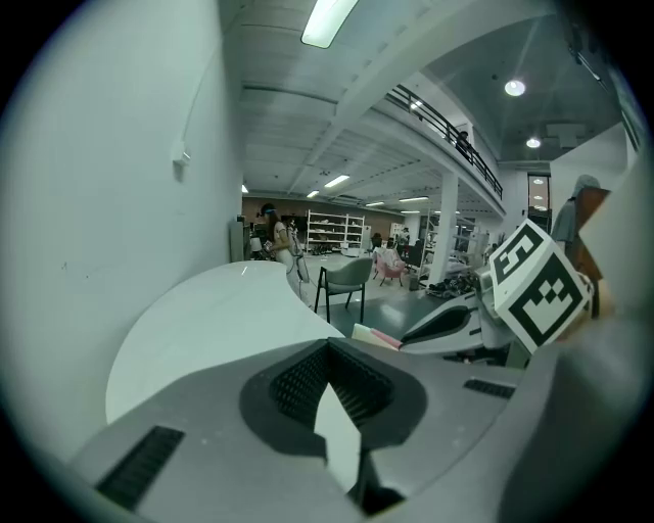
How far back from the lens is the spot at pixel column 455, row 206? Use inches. Close to 94.7 inches.
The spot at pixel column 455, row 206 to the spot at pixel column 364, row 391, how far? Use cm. 364.3 centimetres or so.
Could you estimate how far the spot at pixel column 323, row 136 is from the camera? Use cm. About 209.5 centimetres from the camera.
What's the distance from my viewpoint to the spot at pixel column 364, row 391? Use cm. The camera is 6.3 centimetres from the spot at pixel column 364, row 391.
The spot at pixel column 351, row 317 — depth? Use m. Maybe 1.767 metres.
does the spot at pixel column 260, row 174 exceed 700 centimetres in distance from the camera Nope.
